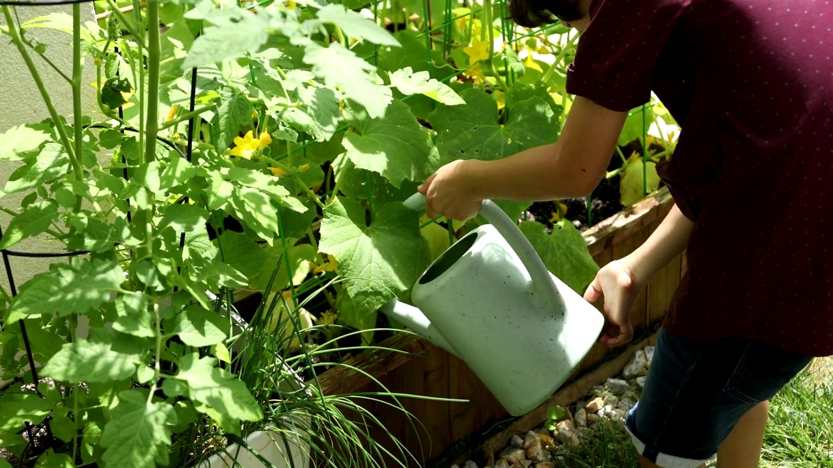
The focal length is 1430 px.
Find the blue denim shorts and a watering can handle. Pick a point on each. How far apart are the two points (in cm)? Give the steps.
Blue denim shorts: pixel (704, 394), depth: about 170.5 cm
Watering can handle: pixel (512, 240), depth: about 157.8 cm
Gap in the image plane: about 30.0 cm
Depth gap = 170.5 - 157.8 = 12.7 cm
Total distance = sqrt(gap in the image plane^2 + depth gap^2) = sqrt(30.0^2 + 12.7^2) = 32.6 cm
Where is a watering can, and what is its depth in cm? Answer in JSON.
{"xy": [500, 311], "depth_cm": 166.6}
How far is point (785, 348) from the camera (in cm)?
161.3
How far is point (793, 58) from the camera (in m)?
1.492
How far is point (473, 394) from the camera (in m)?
2.091
